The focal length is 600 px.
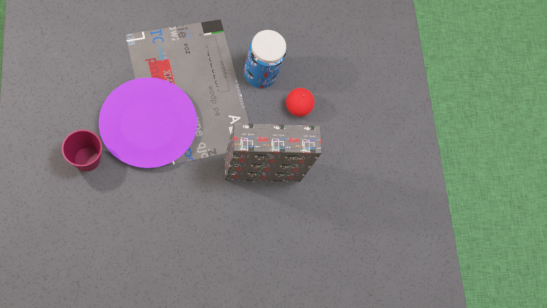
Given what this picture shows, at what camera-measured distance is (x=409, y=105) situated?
144.2 cm

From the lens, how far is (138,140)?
130.5 centimetres

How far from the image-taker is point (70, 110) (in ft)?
4.287

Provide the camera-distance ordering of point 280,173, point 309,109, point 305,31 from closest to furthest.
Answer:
point 280,173, point 309,109, point 305,31

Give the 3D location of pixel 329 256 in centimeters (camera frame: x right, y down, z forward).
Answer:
(12.1, 22.2, 129.6)

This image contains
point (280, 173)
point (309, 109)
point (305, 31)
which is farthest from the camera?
point (305, 31)

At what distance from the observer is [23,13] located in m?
1.359

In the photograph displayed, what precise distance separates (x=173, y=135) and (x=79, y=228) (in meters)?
0.278

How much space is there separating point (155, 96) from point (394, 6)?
650 millimetres

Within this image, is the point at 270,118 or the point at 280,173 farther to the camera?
the point at 270,118

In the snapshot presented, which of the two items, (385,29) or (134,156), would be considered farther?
(385,29)

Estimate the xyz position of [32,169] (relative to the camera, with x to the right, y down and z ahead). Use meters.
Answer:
(-0.507, 0.033, 1.254)

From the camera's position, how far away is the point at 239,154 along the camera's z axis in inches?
44.90

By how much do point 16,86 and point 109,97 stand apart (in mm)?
203

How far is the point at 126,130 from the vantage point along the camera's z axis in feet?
4.287

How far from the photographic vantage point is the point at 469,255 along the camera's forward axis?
2074 mm

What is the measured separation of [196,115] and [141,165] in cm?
17.2

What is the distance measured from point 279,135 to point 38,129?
534 millimetres

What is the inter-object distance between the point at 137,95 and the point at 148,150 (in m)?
0.132

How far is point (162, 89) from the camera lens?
1341 millimetres

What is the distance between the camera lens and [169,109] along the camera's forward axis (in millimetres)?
1337

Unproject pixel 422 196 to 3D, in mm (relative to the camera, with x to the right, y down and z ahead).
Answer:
(342, 98, 1374)
